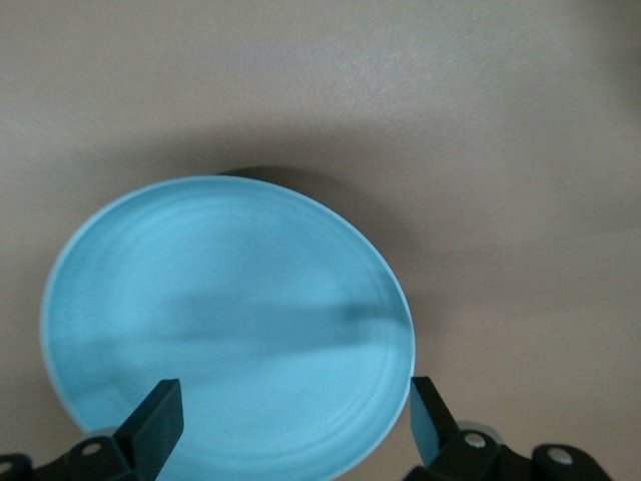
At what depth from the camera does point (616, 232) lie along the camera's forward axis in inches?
8.17

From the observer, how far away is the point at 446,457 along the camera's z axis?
9.7cm

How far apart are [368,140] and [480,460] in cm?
14.5

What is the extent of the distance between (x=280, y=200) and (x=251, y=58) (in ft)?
0.226

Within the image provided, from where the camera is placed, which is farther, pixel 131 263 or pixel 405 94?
pixel 131 263

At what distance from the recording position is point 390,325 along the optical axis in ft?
0.718

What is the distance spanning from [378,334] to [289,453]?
0.334 ft

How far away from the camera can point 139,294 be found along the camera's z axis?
0.221 metres

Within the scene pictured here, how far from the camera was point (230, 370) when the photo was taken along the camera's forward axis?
235 millimetres

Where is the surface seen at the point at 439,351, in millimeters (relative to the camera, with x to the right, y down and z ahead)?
(70, 65, 231)

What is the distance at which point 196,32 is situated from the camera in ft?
0.587

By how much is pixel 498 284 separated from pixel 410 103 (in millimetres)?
111

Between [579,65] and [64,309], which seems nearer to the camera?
[579,65]

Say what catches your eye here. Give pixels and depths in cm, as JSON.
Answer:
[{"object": "blue plate", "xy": [224, 320], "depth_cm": 22.5}]

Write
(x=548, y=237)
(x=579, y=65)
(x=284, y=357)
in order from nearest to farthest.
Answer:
1. (x=579, y=65)
2. (x=548, y=237)
3. (x=284, y=357)

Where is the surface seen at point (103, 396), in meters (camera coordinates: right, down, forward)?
(-0.132, 0.093, 0.232)

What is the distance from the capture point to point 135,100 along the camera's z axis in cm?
18.8

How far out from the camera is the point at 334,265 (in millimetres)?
212
